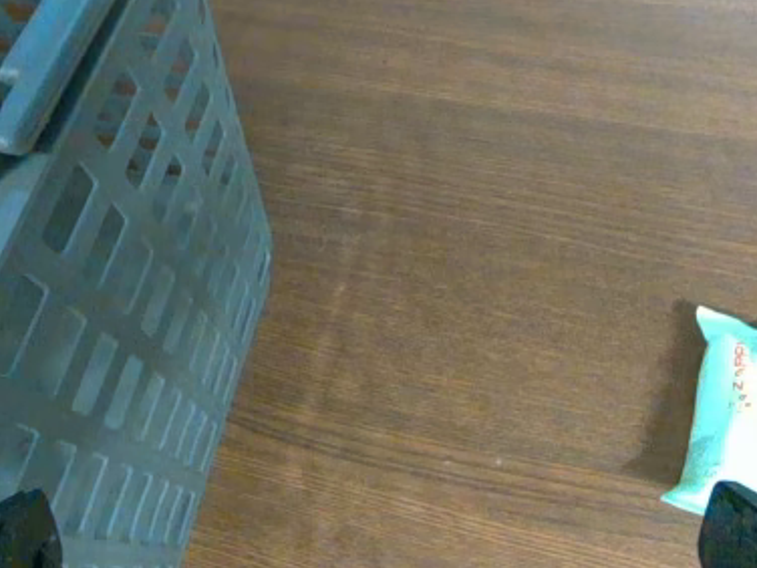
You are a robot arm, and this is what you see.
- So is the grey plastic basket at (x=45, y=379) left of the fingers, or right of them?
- left
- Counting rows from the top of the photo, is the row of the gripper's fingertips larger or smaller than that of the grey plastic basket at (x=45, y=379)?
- larger
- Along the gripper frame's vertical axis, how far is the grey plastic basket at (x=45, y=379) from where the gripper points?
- 2.8 centimetres down
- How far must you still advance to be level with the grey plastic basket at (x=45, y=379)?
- 7.9 centimetres
